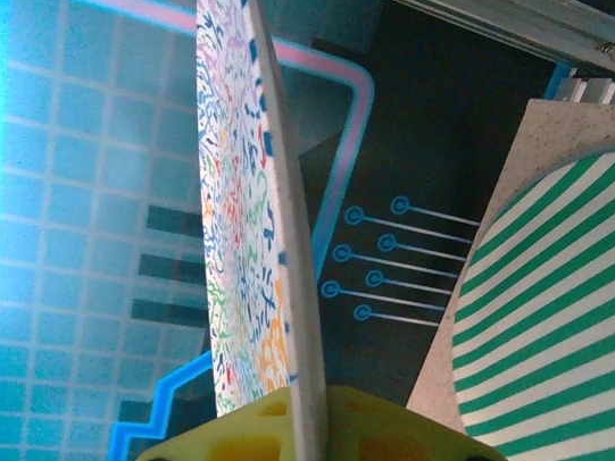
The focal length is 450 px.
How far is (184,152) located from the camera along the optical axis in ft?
1.152

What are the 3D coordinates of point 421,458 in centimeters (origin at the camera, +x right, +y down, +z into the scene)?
(1.7, 3.4, 6.5)

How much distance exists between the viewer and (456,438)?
2.62 inches

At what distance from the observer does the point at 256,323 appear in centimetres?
13.6

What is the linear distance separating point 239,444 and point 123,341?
1.194 feet

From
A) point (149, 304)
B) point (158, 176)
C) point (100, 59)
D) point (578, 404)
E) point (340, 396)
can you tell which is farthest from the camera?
point (149, 304)

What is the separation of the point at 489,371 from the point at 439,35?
0.274 m

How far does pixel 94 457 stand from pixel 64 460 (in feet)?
0.092

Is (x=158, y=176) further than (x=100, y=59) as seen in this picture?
Yes

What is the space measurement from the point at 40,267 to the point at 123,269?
0.063 meters

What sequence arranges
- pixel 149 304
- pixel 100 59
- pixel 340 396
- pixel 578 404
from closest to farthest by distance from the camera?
pixel 340 396, pixel 578 404, pixel 100 59, pixel 149 304

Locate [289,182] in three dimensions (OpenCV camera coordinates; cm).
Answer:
(-0.3, -0.7, 6.5)

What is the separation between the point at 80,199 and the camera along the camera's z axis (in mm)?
346

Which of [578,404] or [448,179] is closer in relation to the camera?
[578,404]

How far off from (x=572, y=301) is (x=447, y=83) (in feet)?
0.649

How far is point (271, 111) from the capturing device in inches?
2.69

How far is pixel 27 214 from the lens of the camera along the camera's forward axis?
0.342 meters

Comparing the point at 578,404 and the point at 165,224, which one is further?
the point at 165,224

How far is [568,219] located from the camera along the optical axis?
31.4cm

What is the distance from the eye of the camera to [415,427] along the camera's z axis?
71 millimetres

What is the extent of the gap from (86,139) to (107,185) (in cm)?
3.7

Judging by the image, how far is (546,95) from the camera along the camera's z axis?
38.8 cm

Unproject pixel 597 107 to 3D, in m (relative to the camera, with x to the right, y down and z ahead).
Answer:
(0.211, -0.090, 0.323)
